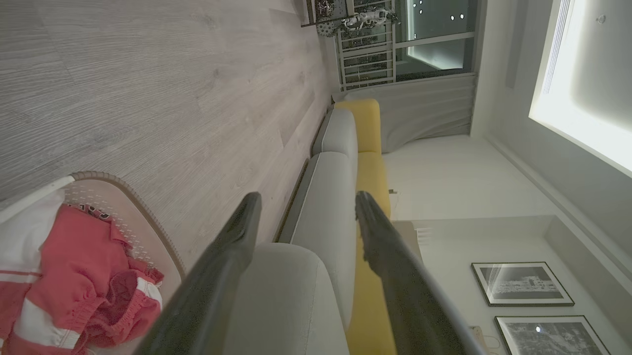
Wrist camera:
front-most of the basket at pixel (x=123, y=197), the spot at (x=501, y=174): the basket at pixel (x=123, y=197)
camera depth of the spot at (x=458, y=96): 3.75 metres
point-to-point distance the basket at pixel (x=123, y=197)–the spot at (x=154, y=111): 0.31 metres
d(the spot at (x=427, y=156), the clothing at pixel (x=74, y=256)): 3.97 metres
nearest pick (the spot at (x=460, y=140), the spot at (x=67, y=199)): the spot at (x=67, y=199)
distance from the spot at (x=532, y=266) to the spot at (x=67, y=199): 3.14 metres
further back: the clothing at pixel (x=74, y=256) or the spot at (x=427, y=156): the spot at (x=427, y=156)
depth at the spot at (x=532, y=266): 2.16 metres
